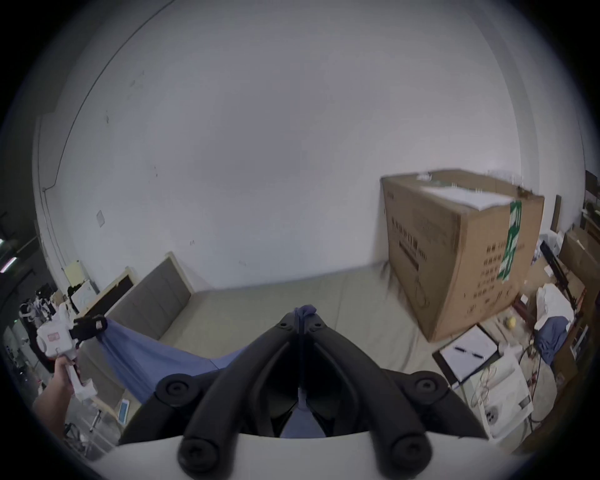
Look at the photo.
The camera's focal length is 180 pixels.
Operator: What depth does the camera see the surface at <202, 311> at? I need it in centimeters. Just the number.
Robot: 101
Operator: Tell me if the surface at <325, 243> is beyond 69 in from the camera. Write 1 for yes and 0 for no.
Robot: 0
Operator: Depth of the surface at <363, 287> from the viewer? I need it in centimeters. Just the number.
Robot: 87
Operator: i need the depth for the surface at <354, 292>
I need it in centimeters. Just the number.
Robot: 86
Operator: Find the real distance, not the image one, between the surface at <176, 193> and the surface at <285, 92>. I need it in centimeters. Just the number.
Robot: 90
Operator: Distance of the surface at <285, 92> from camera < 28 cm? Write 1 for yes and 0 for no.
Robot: 0
